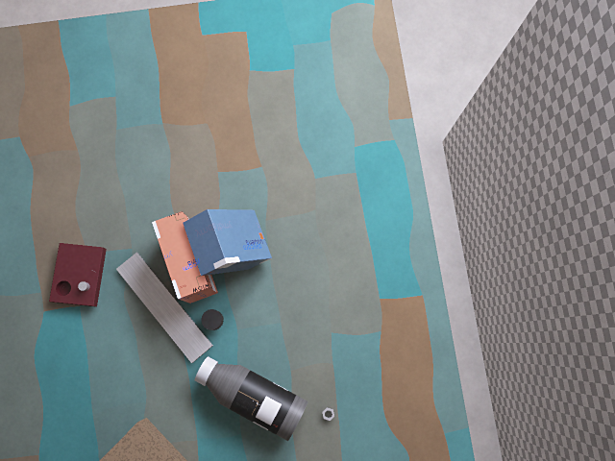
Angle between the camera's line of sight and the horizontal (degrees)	80
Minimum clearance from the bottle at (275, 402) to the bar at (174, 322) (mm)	12
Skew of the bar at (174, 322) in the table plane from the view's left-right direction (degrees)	50
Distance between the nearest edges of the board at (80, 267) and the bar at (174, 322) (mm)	17
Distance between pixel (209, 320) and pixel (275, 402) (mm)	122
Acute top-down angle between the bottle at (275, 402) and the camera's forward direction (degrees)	63
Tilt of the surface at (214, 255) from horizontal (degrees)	30
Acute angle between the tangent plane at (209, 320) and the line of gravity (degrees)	90
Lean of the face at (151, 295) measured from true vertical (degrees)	90
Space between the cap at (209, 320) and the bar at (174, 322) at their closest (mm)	7
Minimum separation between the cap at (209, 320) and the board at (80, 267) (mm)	128
